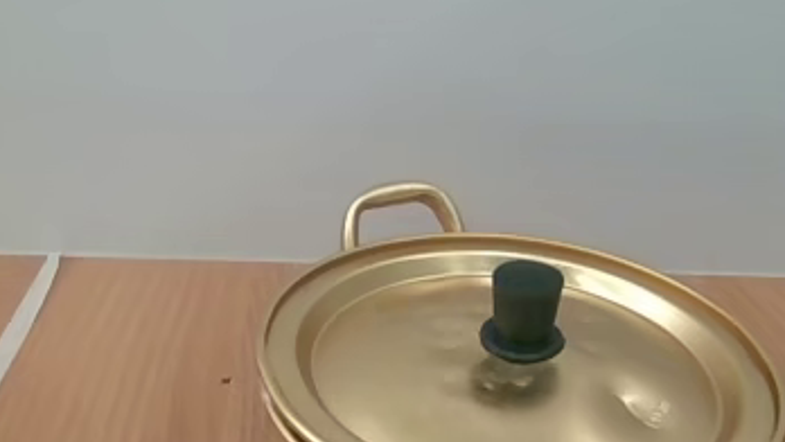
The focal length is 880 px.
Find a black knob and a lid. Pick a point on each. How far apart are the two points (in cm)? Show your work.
Black knob: pixel (519, 334), depth ≈ 27.7 cm
Lid: pixel (589, 395), depth ≈ 26.8 cm
Difference across the image ≈ 2.7 cm
Depth difference = 27.7 − 26.8 = 0.9 cm
Total distance = √(difference across the image² + depth difference²) = √(2.7² + 0.9²) = 2.8 cm
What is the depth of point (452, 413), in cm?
25.8
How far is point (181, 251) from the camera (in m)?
0.491
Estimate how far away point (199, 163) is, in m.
0.464
